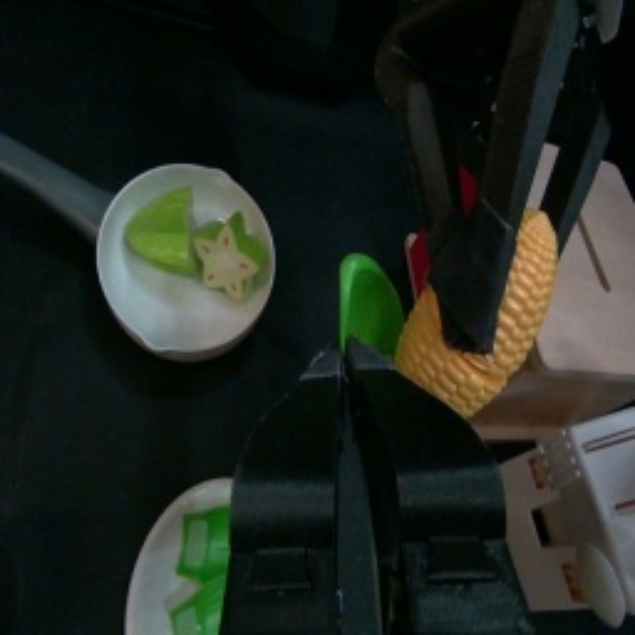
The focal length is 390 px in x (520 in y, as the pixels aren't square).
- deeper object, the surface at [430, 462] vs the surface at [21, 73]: The surface at [21, 73].
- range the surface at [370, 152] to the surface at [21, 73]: 307 mm.
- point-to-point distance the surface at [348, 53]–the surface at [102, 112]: 249 mm.
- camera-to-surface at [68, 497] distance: 207 mm.
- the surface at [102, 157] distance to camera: 297 mm.
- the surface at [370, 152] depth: 408 mm.
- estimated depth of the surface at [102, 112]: 314 mm.
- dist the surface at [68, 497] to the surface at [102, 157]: 190 mm.
